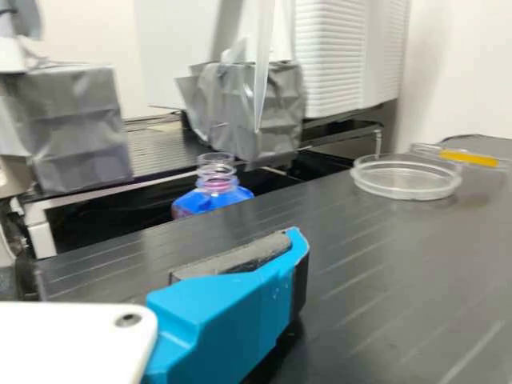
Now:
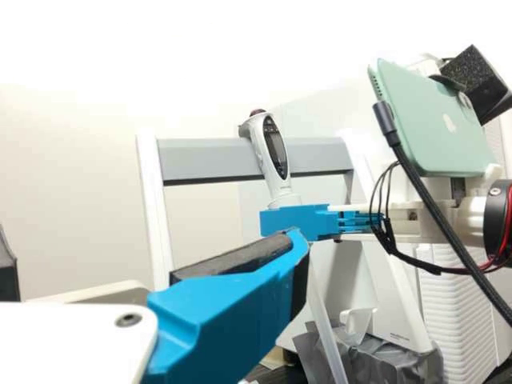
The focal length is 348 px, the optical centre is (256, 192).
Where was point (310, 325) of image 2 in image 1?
[195, 69]
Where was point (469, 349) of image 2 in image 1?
[330, 75]
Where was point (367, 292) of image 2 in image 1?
[249, 28]
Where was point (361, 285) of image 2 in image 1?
[244, 21]
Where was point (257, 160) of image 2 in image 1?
out of view
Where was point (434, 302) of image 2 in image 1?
[305, 25]
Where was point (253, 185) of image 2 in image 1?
out of view
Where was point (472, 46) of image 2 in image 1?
out of view
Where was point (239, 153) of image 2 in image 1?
out of view
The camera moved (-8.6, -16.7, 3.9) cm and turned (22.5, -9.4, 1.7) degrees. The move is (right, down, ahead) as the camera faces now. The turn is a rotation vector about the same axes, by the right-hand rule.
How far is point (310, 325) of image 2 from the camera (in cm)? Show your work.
Match in image 1: (195, 69)
Lens distortion: small
With the camera's turn undone = (195, 69) rotated by (-22.5, 9.4, -1.7) degrees = (254, 212)
Shift in y = 212 - 325 = -113 px
Pixels from centre = 212 - 192 = 20 px
Depth = (focal length × move down - pixels from centre × move ahead) / shift = (348 × (-16.7) - 20 × 3.9) / (-113) = (-5811.6 - 78) / (-113) = -5889.6 / (-113) = 52.1 cm
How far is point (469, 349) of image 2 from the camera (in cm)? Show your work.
Match in image 1: (330, 75)
Lens distortion: small
With the camera's turn undone = (330, 75) rotated by (-22.5, 9.4, -1.7) degrees = (386, 211)
Shift in y = 211 - 349 = -138 px
Pixels from centre = 211 - 192 = 19 px
Depth = (focal length × move down - pixels from centre × move ahead) / shift = (348 × (-16.7) - 19 × 3.9) / (-138) = (-5811.6 - 74.1) / (-138) = -5885.7 / (-138) = 42.6 cm
